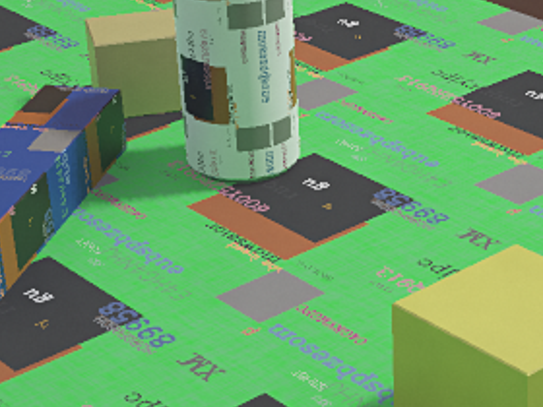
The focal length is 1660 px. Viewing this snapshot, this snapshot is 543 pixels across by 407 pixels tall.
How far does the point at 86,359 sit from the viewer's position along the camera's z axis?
79.2cm

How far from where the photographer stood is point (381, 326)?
803 millimetres

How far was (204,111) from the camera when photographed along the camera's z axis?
36.86 inches

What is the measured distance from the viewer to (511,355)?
662 millimetres

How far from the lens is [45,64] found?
3.714 feet

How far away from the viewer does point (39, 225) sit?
0.888 metres

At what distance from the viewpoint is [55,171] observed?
2.961 feet

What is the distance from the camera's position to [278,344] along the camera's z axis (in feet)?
2.606
